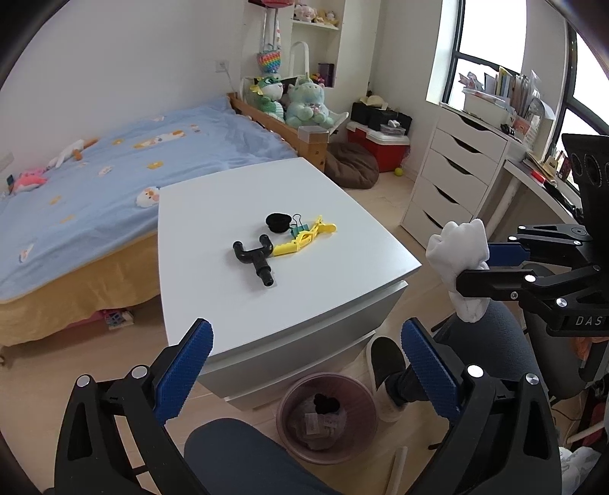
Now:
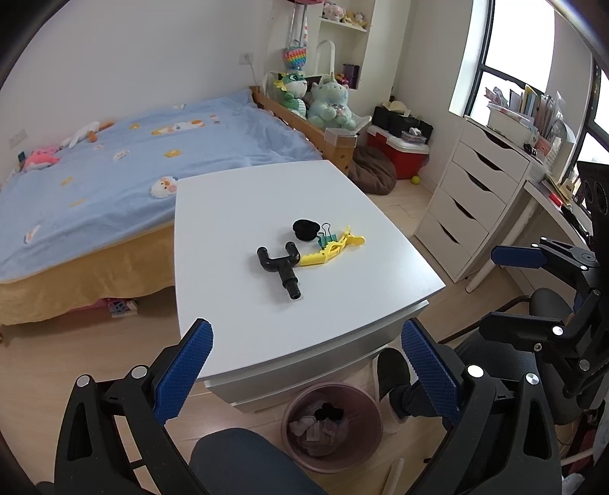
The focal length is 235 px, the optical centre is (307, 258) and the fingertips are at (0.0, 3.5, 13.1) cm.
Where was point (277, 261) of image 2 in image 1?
[251, 253]
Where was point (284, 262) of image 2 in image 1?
[257, 253]
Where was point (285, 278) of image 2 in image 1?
[258, 267]
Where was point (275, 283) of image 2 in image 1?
[250, 273]
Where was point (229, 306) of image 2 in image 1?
[208, 298]
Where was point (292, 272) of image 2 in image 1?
[265, 261]
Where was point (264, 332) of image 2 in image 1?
[241, 319]
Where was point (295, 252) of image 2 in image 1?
[268, 243]
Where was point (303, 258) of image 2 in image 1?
[275, 248]
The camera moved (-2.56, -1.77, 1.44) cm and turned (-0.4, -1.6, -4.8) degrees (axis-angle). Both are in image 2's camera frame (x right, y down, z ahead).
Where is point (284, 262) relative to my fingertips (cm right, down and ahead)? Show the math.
Same point in image 1: (257, 253)
Lens distortion: small
Corrected for the turn = (257, 253) rotated by (0.4, 1.6, 4.8) degrees = (264, 248)
Disparity in x = 264 - 284 = -20 px
Pixels from centre = 264 - 307 = -43 px
Depth = (focal length × move right - pixels from centre × move ahead) / disparity = (235 × (-2.56) - (-43) × 1.44) / (-20) = (-601.6 - (-61.92)) / (-20) = -539.68 / (-20) = 27.0 cm
Right of the camera = (x - centre x) × depth / focal length = (284 - 307) × 27.0 / 235 = -2.6 cm
Down from the camera = (y - centre y) × depth / focal length = (262 - 258) × 27.0 / 235 = 0.5 cm
Offset = (right, down, depth) - fingertips = (-2.6, 0.5, 27.0) - (0.0, 3.5, 13.1) = (-2.6, -3.0, 13.9) cm
Between the fingers? no
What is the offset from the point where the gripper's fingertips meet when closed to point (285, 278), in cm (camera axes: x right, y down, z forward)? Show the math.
Same point in image 1: (258, 267)
Lens distortion: small
Corrected for the turn = (258, 267) rotated by (0.4, 1.6, 4.8) degrees = (264, 261)
Disparity in x = 264 - 285 = -21 px
Pixels from centre = 264 - 307 = -43 px
Depth = (focal length × move right - pixels from centre × move ahead) / disparity = (235 × (-2.56) - (-43) × 1.44) / (-21) = (-601.6 - (-61.92)) / (-21) = -539.68 / (-21) = 25.7 cm
Right of the camera = (x - centre x) × depth / focal length = (285 - 307) × 25.7 / 235 = -2.4 cm
Down from the camera = (y - centre y) × depth / focal length = (278 - 258) × 25.7 / 235 = 2.2 cm
Offset = (right, down, depth) - fingertips = (-2.4, 2.2, 25.7) - (0.0, 3.5, 13.1) = (-2.4, -1.3, 12.6) cm
Between the fingers? no
